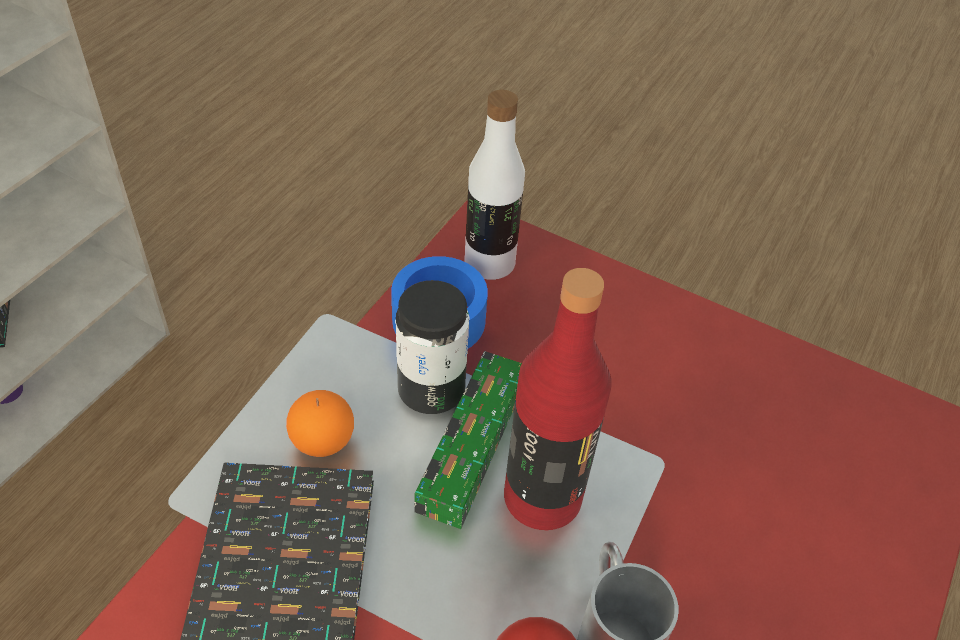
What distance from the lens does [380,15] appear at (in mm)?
3056

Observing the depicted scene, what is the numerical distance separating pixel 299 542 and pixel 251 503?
0.062 metres

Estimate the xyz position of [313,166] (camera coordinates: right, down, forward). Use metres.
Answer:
(-0.447, -0.412, 2.567)

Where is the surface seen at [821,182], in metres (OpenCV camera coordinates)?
(0.938, -0.377, 2.624)

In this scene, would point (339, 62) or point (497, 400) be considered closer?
point (497, 400)

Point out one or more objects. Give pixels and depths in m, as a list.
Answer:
- jar (432, 346): 0.887 m
- mug (628, 602): 0.826 m

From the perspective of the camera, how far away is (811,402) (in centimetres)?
101.1

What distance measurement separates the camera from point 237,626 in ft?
2.639

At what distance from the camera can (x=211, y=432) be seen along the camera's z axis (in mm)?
2004

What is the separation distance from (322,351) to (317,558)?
251 mm

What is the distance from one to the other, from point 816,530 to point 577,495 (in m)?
0.240

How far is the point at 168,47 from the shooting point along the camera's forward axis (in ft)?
9.476

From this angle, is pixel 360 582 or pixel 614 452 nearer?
pixel 360 582

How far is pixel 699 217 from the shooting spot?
8.229 ft

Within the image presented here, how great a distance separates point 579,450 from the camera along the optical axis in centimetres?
80.0

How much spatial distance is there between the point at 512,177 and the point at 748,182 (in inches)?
69.71

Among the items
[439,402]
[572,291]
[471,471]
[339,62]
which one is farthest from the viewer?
[339,62]

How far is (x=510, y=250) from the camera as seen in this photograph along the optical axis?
1080mm
